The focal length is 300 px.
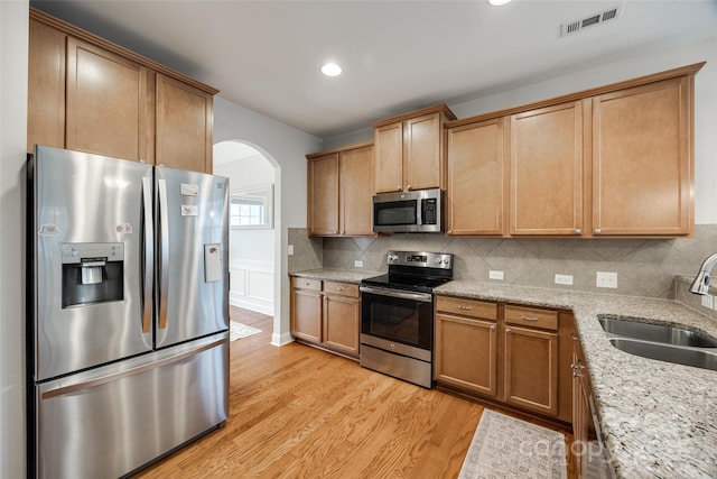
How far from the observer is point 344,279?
3.25 m

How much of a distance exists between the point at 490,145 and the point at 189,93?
246 cm

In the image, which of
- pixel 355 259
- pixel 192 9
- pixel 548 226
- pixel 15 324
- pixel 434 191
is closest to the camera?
pixel 15 324

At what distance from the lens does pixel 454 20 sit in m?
1.86

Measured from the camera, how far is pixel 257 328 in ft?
14.3

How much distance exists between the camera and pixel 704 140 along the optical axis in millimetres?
2062

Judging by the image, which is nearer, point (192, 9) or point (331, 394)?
point (192, 9)

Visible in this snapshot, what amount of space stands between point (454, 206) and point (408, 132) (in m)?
0.87

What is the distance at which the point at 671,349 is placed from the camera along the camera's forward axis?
1.30 meters

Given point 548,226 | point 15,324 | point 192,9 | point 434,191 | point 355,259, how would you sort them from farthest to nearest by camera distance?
point 355,259
point 434,191
point 548,226
point 192,9
point 15,324

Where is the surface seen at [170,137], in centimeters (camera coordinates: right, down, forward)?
(-132, -72, 210)

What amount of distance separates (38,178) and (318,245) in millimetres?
2976

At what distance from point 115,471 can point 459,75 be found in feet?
11.5

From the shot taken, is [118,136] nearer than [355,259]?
Yes

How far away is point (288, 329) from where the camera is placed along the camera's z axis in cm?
376

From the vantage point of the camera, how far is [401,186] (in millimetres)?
3039

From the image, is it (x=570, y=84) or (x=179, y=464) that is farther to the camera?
(x=570, y=84)

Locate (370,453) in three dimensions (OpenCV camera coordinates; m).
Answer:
(0.08, 1.37, 1.91)

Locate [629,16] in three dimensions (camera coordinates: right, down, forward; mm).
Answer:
(1659, -1367, 1827)

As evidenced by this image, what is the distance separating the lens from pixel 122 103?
1881 millimetres

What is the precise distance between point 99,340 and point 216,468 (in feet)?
3.29

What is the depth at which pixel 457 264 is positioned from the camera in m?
3.08

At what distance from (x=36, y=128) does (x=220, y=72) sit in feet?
4.33
